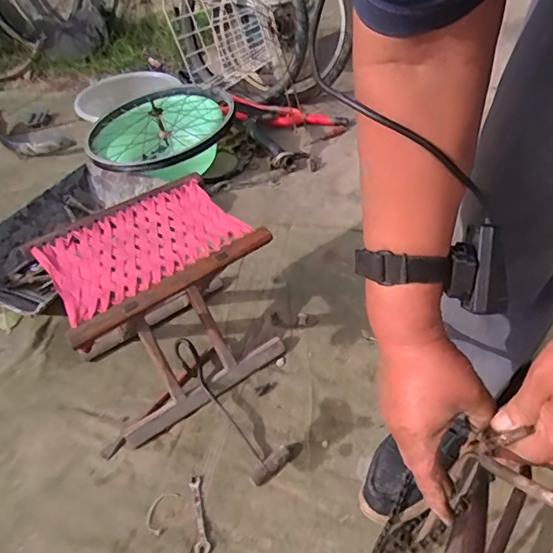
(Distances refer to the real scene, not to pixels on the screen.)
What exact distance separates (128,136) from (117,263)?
66.7 cm

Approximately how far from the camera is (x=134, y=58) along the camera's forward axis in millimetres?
1880

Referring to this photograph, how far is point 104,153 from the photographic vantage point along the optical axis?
1271 mm

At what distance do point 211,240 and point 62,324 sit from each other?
1.618ft

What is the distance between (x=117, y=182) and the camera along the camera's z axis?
4.215 ft

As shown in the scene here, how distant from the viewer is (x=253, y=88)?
1.537 meters

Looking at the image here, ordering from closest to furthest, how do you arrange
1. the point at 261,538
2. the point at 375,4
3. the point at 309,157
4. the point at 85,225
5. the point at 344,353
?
the point at 375,4 → the point at 261,538 → the point at 85,225 → the point at 344,353 → the point at 309,157

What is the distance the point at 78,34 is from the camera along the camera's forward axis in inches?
76.11

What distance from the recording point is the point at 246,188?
1.325m

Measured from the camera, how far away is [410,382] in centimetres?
38.9

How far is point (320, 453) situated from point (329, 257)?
0.456m

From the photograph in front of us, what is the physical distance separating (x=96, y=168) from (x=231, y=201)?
1.206 feet

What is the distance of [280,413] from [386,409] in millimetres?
472

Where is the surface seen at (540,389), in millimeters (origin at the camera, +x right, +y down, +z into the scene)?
(175, 75, 326)

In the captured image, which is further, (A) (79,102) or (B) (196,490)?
(A) (79,102)

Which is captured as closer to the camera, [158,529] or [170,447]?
[158,529]

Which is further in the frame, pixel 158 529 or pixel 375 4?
pixel 158 529

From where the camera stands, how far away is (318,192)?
4.182 ft

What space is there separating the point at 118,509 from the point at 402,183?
68.1 centimetres

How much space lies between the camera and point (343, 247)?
3.671 feet

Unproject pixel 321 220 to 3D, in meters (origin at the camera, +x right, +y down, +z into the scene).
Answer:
(0.112, -0.139, 1.217)

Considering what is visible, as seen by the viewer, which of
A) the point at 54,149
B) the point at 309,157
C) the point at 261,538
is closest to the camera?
the point at 261,538

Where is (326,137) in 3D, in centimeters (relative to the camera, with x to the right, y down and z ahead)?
(14.6, -40.4, 143.5)
